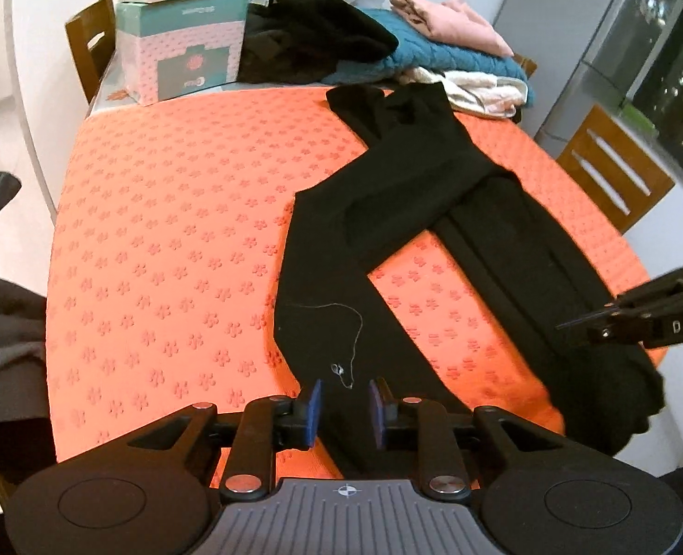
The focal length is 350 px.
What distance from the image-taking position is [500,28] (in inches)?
46.22

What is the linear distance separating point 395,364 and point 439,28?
0.565 m

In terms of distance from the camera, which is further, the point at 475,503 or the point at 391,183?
the point at 391,183

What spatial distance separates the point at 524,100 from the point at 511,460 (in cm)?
74.3

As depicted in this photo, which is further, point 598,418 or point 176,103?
point 176,103

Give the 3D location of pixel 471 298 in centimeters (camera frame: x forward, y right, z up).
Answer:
(28.9, 11.4, -1.7)

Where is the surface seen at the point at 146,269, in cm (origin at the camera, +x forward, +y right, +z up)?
(23.3, -14.7, 0.7)

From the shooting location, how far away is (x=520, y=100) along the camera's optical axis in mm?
570

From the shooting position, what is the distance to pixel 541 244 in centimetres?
33.1

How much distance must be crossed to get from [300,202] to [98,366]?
0.654ft

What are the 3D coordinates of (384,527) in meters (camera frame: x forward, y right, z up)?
(0.046, 0.007, -0.041)

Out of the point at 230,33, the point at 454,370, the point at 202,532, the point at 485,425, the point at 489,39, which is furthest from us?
the point at 489,39

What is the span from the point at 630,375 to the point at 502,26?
1.619 meters

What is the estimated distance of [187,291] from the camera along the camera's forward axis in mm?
232

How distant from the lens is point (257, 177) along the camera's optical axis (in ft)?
1.056

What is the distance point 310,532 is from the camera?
4.5 centimetres

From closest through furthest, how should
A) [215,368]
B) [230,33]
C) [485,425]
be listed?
1. [485,425]
2. [215,368]
3. [230,33]

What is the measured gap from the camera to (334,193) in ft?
0.962

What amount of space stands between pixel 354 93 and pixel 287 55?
12.3cm

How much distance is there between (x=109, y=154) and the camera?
0.983 feet

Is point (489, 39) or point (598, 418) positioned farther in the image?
point (489, 39)

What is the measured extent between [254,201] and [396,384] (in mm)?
200

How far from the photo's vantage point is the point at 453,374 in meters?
0.241
